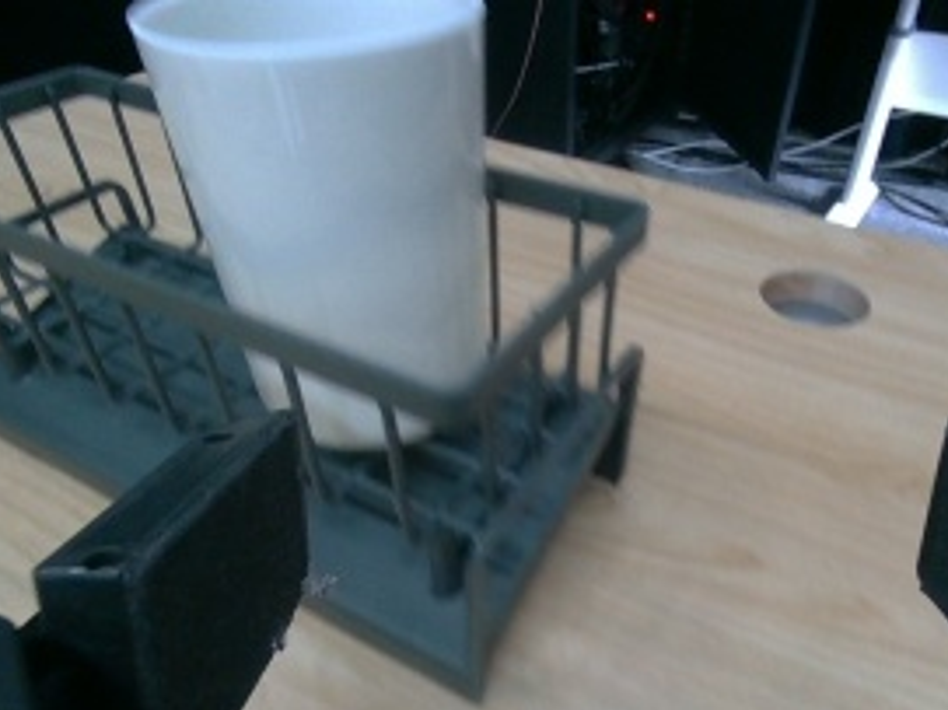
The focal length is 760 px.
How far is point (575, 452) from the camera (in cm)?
22.2
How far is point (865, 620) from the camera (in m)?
0.222
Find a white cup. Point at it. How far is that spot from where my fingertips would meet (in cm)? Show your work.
Where the fingertips would meet: at (597, 463), depth ≈ 11.2 cm
White cup: at (320, 92), depth ≈ 13.9 cm
Ahead = object depth - fingertip depth = 13.9 - 11.2 = 2.7 cm
Right of the fingertips ≈ -4.9 cm
Down from the fingertips ≈ -6.7 cm
Distance = √(ahead² + right² + down²) = √(2.7² + (-4.9)² + (-6.7)²) = 8.7 cm
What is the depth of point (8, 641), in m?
0.057
